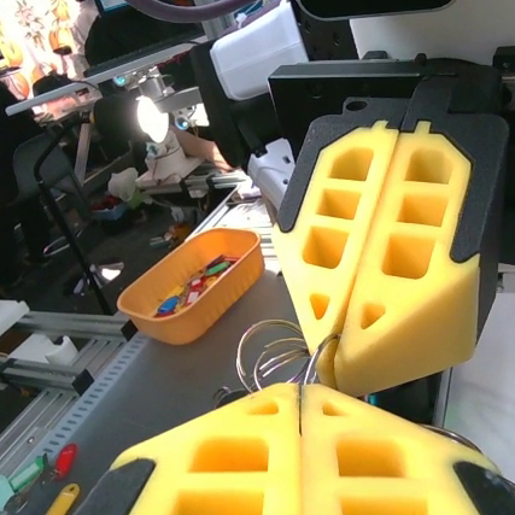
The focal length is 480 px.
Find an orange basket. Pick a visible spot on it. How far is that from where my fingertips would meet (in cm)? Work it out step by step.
Where the fingertips would meet: pixel (303, 407), depth ≈ 9.4 cm
Orange basket: pixel (171, 273), depth ≈ 83.6 cm
Ahead = object depth − fingertip depth = 83.6 − 9.4 = 74.2 cm
Right of the fingertips ≈ -22.1 cm
Down from the fingertips ≈ 2.9 cm
Distance = √(ahead² + right² + down²) = √(74.2² + (-22.1)² + 2.9²) = 77.5 cm
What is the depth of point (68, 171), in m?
3.010
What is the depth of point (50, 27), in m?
3.978
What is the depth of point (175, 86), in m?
0.860
